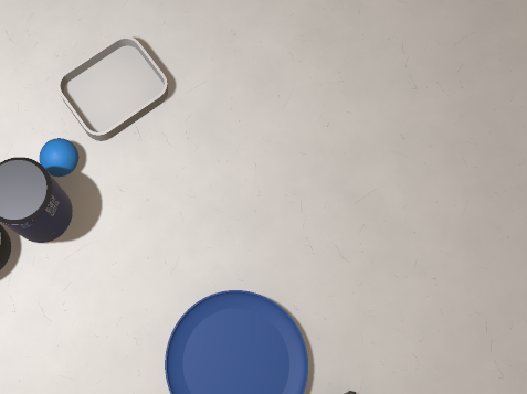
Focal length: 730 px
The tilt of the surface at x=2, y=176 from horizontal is 0 deg.
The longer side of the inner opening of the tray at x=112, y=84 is 4.0 in.
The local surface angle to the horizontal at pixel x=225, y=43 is 0 deg.
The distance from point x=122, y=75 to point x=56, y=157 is 5.2 in.
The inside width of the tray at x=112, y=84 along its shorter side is 3.2 in.
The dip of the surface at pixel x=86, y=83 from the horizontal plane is 0 deg.
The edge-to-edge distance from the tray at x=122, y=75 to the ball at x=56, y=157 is 0.8 in.
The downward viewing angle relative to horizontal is 77 deg.
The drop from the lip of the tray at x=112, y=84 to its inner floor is 0.8 in.
